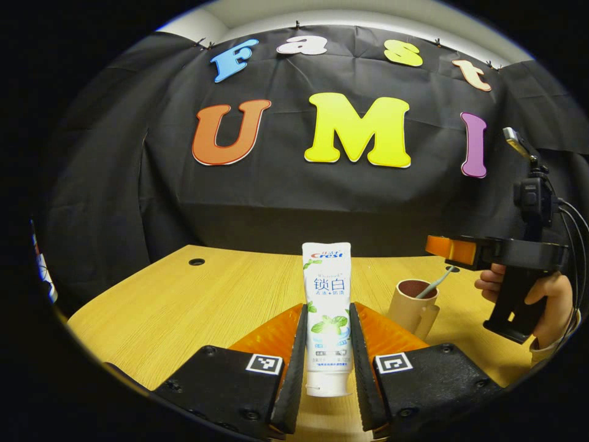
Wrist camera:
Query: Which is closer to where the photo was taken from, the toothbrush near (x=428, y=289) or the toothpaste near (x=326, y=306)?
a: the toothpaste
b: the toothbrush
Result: a
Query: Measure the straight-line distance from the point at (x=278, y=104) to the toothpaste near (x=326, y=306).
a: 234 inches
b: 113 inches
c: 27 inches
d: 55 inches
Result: c
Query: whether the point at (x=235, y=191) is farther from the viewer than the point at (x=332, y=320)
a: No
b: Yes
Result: b
